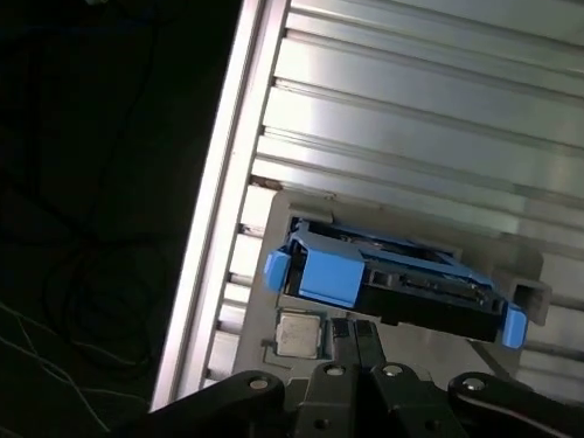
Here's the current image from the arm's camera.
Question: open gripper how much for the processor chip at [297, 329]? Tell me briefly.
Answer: The width across the processor chip at [297, 329] works out to 3.4 cm.

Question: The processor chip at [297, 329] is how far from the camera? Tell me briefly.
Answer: From the lens, the processor chip at [297, 329] is about 34.7 cm away.

